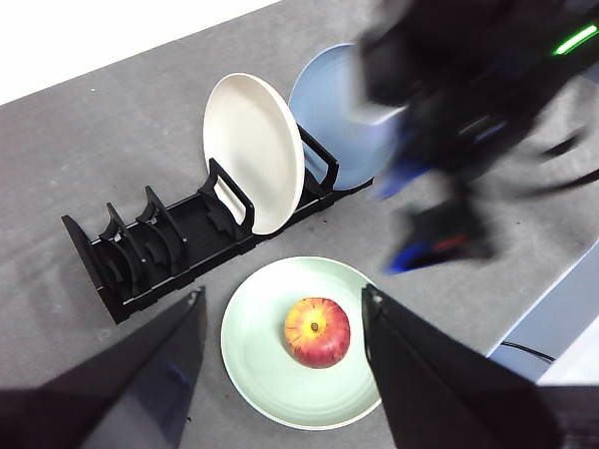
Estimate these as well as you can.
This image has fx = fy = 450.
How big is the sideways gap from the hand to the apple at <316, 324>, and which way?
3.2 cm to the right

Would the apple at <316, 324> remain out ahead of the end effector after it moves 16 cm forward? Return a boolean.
True

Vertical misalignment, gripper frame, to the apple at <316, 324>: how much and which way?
20.4 cm down

